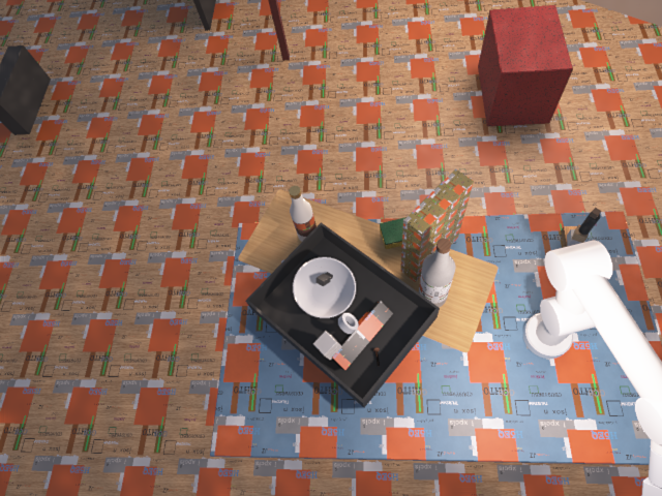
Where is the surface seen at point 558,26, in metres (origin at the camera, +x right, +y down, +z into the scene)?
(1.088, -1.063, 2.341)

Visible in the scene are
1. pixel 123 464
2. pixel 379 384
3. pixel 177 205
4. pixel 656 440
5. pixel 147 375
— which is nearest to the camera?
pixel 656 440

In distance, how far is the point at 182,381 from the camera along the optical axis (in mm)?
2132

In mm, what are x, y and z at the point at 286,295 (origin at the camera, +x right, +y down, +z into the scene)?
(-125, 130, 1353)

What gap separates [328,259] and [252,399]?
1.328 feet

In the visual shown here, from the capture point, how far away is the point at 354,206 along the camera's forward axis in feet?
8.014

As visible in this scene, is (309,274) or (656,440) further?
(309,274)

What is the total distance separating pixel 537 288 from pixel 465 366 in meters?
0.289

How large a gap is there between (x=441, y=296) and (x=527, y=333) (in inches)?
9.02

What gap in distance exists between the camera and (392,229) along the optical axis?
137.3 centimetres

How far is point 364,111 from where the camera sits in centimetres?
271.2

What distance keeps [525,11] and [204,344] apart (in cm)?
222.5

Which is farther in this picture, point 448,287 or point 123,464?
point 123,464

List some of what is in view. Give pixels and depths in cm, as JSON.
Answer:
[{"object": "bottle", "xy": [301, 213], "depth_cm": 128.6}, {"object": "bowl", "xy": [328, 293], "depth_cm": 130.4}, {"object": "box", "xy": [434, 221], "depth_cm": 110.1}]

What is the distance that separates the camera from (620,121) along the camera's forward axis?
2505 millimetres

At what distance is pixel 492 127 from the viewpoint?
8.434 ft

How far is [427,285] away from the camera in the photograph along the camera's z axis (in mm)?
1178

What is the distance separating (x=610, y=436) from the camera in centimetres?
111.5
